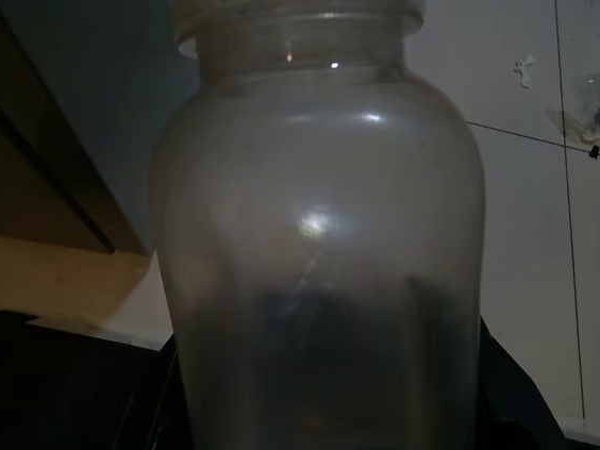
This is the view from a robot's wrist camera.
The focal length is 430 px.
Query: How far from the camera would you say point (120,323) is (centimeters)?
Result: roughly 64.2 cm
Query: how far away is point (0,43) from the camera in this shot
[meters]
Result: roughly 0.228 m
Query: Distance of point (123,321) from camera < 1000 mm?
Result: yes
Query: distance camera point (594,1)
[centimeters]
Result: roughly 106.0 cm
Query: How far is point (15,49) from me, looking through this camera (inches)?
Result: roughly 9.2 in
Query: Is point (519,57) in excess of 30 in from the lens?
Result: yes
